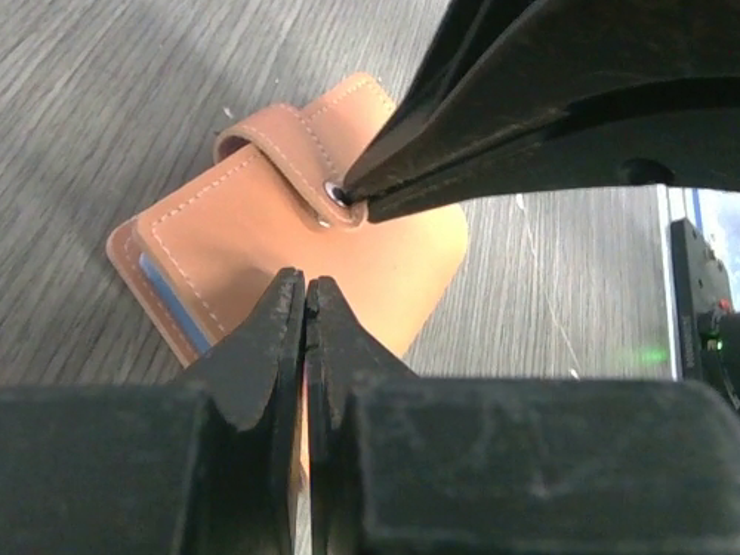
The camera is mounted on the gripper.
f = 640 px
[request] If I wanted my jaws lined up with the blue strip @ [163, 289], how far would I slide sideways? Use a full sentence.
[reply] I need to move sideways to line up with the blue strip @ [163, 289], and the move is 3.1 cm left.
